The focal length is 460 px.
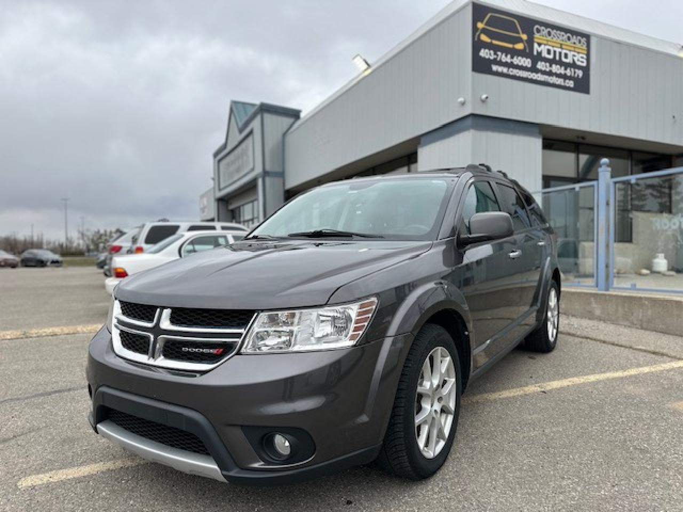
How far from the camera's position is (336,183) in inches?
153

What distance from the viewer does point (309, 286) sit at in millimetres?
2006

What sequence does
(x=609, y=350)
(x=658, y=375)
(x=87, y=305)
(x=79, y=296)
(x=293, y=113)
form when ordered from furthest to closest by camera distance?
(x=293, y=113), (x=79, y=296), (x=87, y=305), (x=609, y=350), (x=658, y=375)

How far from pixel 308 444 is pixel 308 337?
0.42 metres

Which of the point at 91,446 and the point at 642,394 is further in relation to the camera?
the point at 642,394

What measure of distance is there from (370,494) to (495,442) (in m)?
0.97

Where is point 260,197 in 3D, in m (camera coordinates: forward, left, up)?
(20.45, 3.60, 2.58)

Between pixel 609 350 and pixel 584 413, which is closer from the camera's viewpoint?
pixel 584 413

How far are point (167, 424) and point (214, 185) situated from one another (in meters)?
31.1

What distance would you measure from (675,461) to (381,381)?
188cm

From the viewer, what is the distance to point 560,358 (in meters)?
4.71

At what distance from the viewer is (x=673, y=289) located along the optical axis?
20.7ft

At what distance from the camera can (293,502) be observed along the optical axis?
86.4 inches

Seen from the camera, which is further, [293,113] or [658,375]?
[293,113]

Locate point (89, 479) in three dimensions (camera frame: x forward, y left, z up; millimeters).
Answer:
(2449, 1335, -1185)

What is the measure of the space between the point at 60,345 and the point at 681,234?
8.45 m

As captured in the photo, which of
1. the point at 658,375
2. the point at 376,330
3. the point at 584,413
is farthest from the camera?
the point at 658,375

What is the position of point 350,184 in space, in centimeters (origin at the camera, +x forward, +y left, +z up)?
(372, -8, 58)

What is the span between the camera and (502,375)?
4.16 metres

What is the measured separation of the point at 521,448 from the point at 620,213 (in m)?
5.61

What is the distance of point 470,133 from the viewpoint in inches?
380

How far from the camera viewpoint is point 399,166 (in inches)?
554

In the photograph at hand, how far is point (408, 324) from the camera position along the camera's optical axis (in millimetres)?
2164
